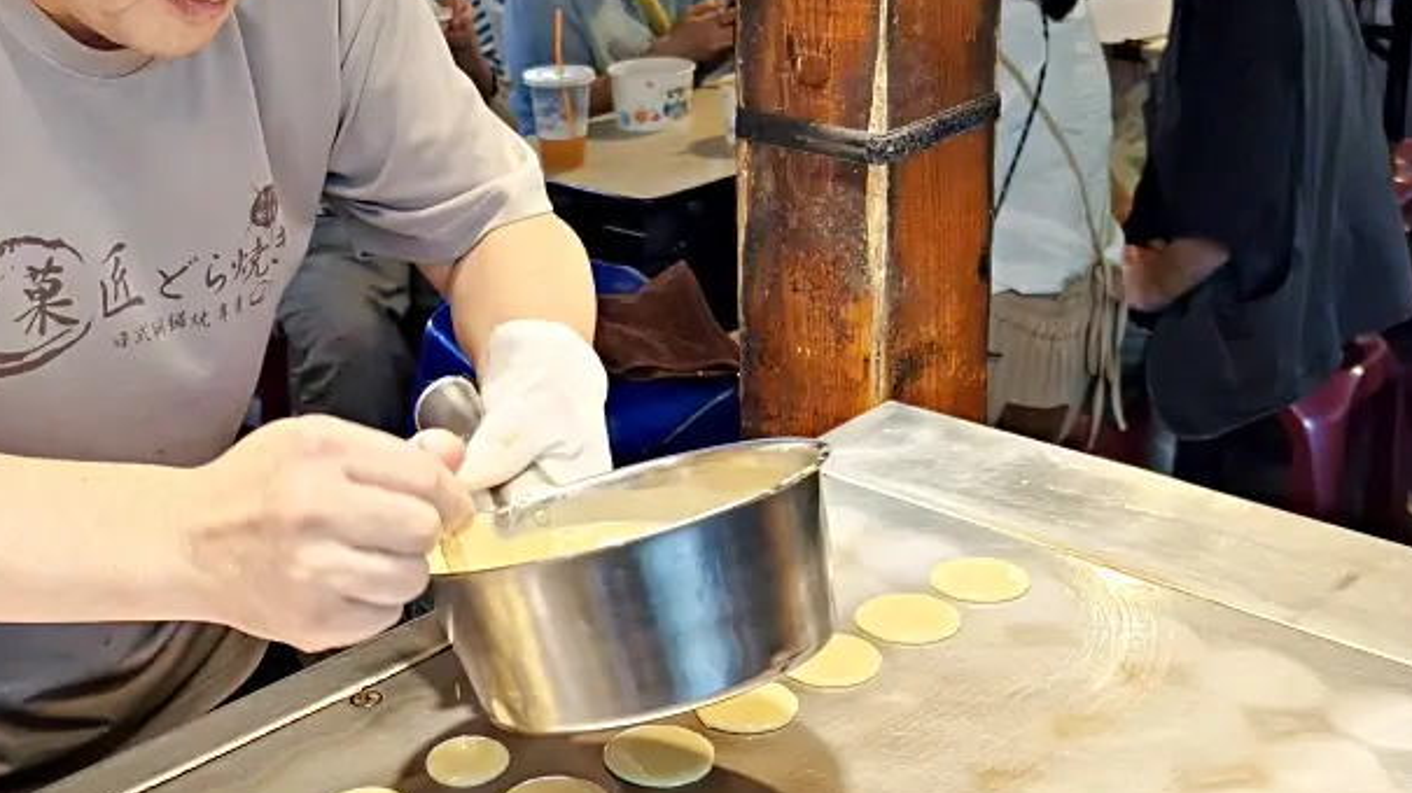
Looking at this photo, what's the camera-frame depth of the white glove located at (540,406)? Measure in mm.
1831 millimetres
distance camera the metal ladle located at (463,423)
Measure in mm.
1847 millimetres
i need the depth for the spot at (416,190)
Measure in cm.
200.4 centimetres
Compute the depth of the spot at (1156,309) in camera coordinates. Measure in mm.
3286 millimetres
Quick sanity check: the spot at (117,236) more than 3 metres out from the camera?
nope
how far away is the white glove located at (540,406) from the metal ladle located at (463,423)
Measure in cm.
5.5 centimetres
